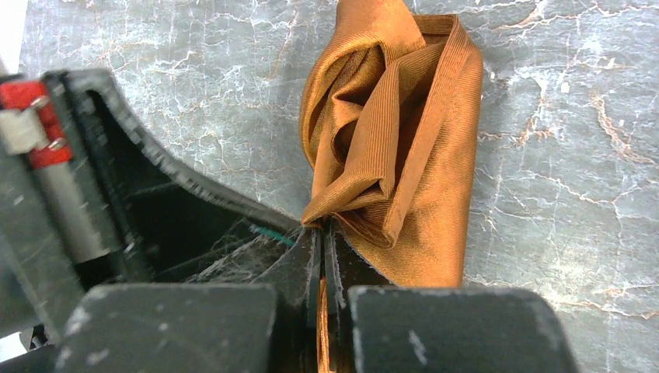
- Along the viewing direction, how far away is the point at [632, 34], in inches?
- 4.9in
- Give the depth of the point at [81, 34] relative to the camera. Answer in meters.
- 0.302m
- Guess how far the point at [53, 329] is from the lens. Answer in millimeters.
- 89mm
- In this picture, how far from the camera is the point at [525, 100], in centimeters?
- 14.0cm
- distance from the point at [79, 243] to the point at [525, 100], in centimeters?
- 16.7cm
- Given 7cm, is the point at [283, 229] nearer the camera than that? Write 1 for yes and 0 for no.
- 0
